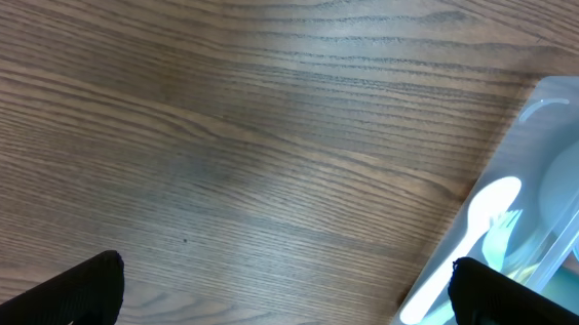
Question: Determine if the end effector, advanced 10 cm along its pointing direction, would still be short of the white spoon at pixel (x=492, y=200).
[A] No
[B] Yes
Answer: B

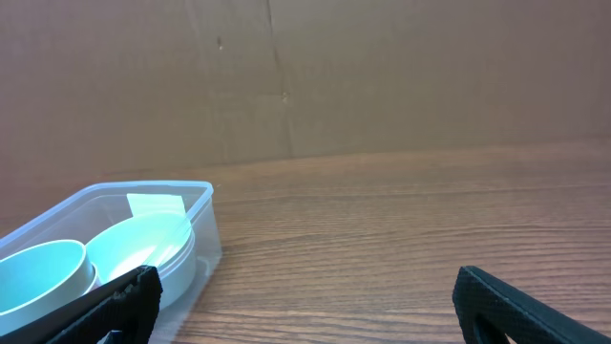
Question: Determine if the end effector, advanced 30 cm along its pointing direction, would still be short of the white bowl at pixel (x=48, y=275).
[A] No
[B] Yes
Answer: A

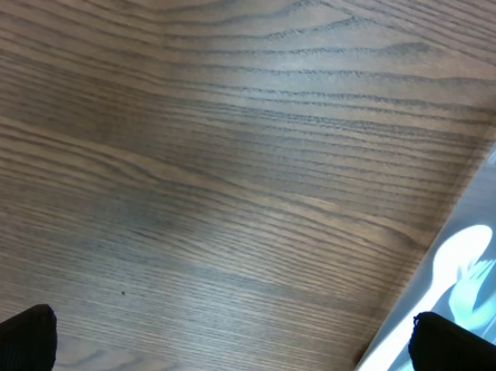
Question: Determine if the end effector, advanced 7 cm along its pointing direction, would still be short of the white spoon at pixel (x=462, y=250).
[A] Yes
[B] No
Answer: A

